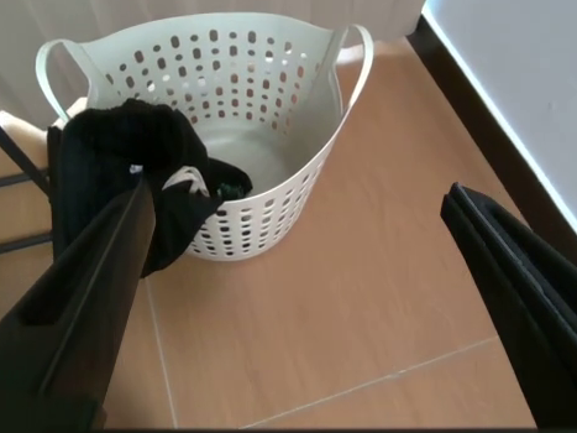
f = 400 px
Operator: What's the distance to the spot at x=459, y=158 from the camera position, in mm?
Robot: 977
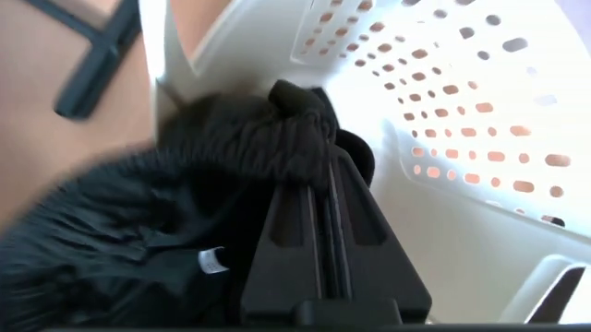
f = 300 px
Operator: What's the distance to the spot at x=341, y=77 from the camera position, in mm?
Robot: 498
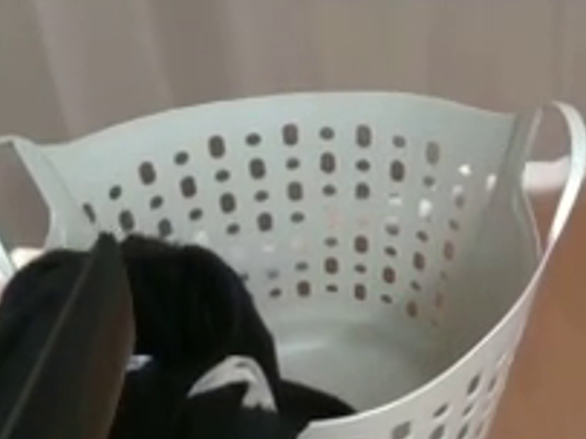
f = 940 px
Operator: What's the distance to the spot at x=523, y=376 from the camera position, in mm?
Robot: 1000
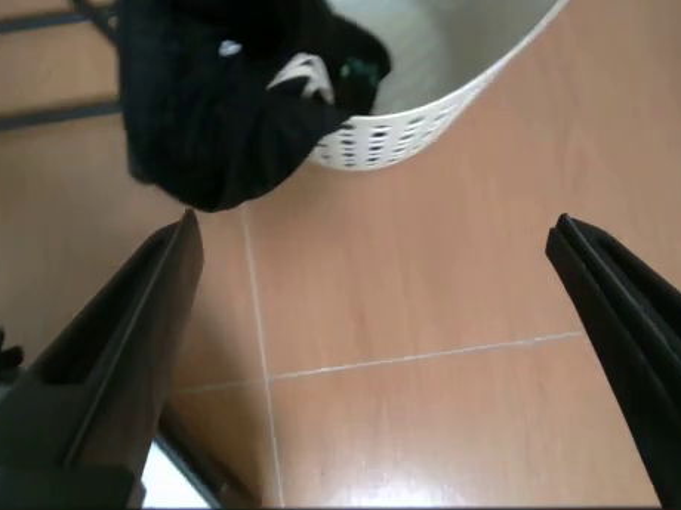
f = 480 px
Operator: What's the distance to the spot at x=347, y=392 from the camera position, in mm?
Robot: 708
